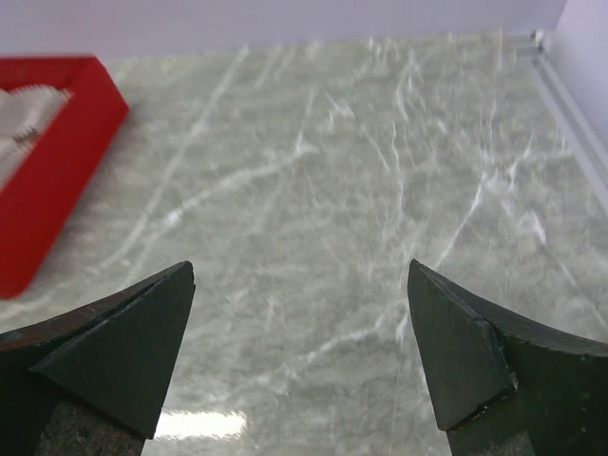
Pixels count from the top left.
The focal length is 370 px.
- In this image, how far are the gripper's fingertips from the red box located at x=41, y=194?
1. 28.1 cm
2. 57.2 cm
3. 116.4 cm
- 1
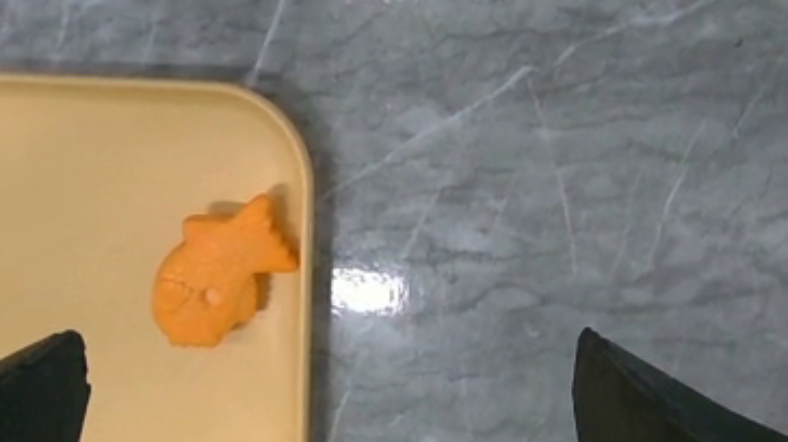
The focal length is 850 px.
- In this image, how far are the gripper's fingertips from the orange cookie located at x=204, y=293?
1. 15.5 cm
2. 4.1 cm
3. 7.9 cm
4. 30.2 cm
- 1
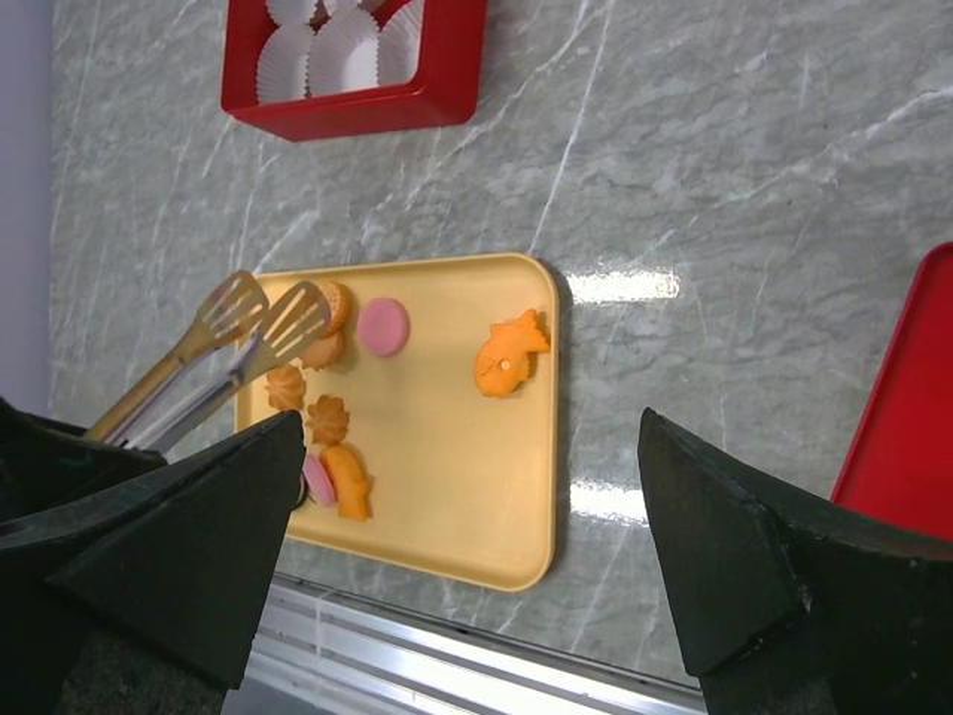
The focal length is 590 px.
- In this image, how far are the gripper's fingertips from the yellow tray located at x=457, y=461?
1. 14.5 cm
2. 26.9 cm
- 2
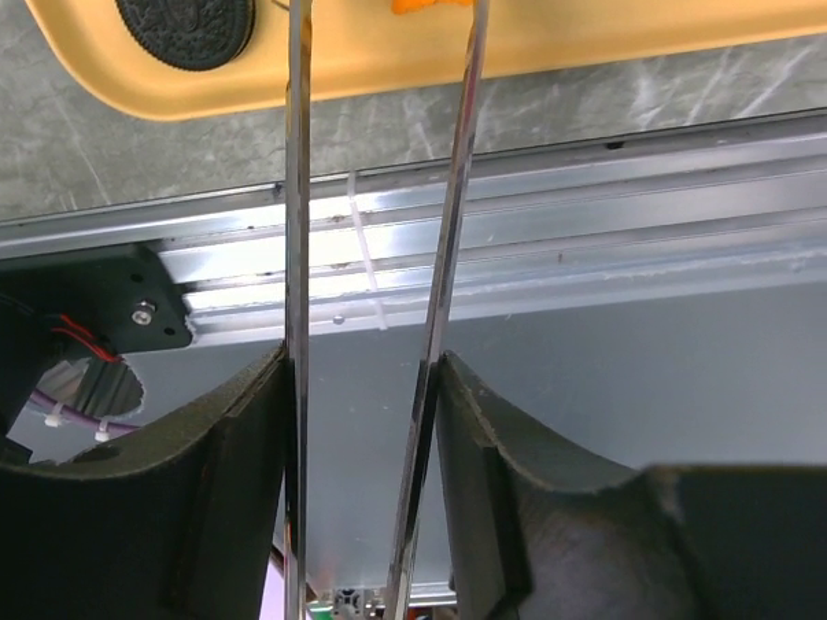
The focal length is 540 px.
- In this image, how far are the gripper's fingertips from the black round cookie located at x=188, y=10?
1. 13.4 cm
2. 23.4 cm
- 1
